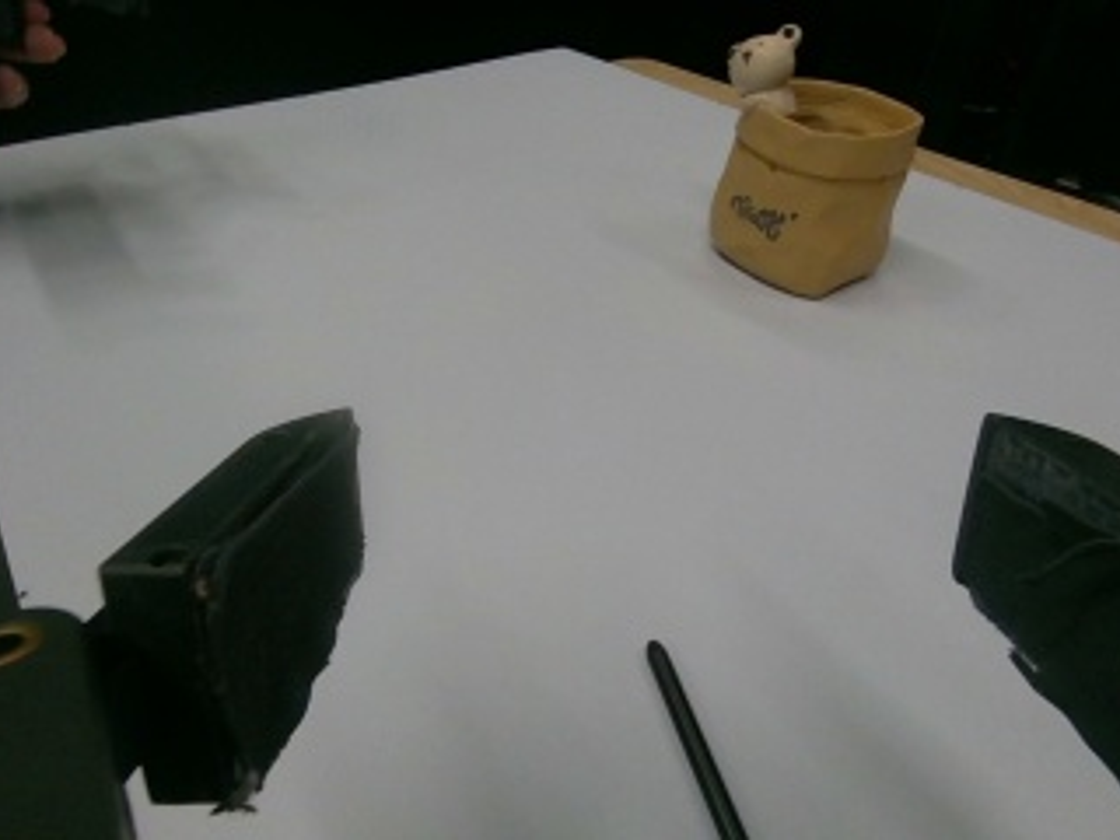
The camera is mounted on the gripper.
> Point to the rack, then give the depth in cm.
Not found
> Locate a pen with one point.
<694, 743>
